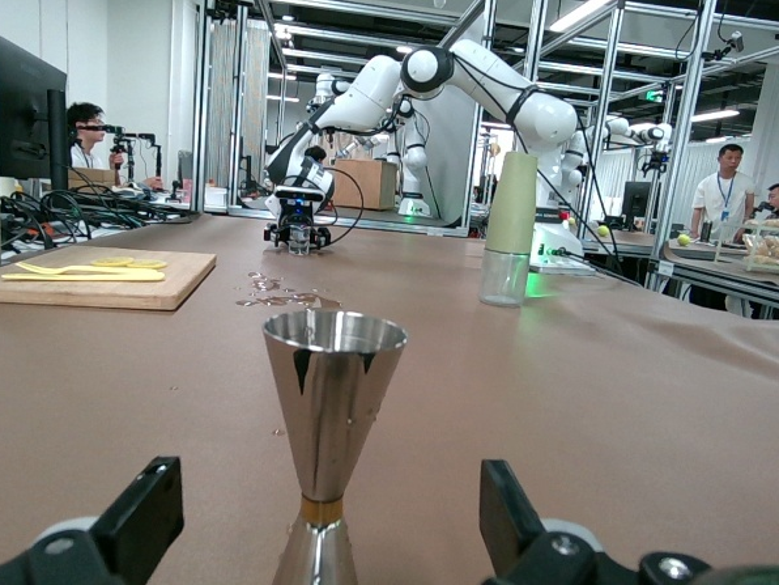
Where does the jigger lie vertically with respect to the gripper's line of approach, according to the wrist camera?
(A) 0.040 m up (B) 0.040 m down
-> A
